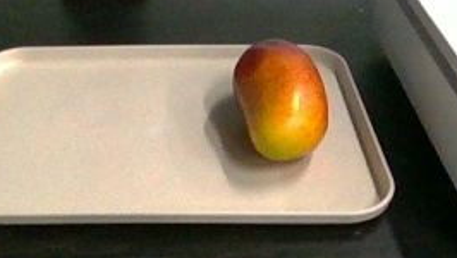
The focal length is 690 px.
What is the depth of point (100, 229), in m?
0.419
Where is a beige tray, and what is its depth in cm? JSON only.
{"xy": [98, 133], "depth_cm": 50.0}
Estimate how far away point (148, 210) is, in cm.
41.7
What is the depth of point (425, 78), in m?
0.465
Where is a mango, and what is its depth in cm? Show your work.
Location: (279, 81)
Opposite edges: (242, 112), (323, 85)
Apparent size = sqrt((323 - 242)^2 + (112 - 85)^2) = 85 px
Real size: about 5.6 cm
Depth = focal length * real size / apparent size = 690 * 5.6 / 85 = 45.5 cm
